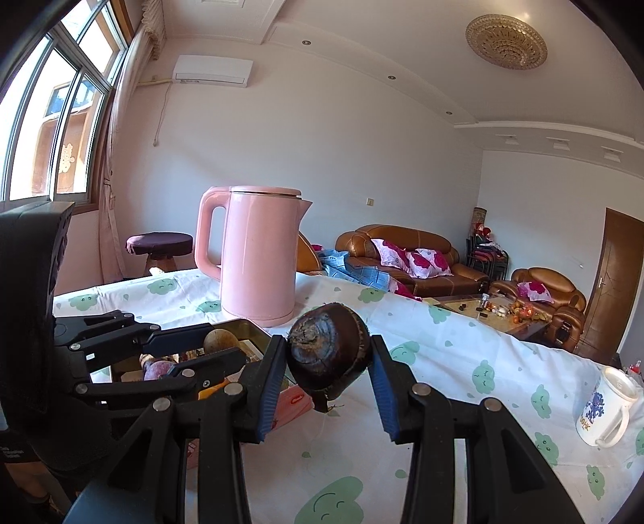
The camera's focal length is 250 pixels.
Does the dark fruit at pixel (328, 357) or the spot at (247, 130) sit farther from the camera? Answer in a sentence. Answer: In this photo, of the dark fruit at pixel (328, 357) and the spot at (247, 130), the more distant one is the spot at (247, 130).
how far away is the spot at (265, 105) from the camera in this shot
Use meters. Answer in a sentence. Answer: The distance from the camera to the spot at (265, 105) is 2.034 meters.
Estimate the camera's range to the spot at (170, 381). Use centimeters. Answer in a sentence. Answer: The camera is separated from the spot at (170, 381) by 9.7 centimeters.
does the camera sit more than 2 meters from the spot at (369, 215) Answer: Yes
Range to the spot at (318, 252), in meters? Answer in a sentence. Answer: The camera is separated from the spot at (318, 252) by 1.636 meters.
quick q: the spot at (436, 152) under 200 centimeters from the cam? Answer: No
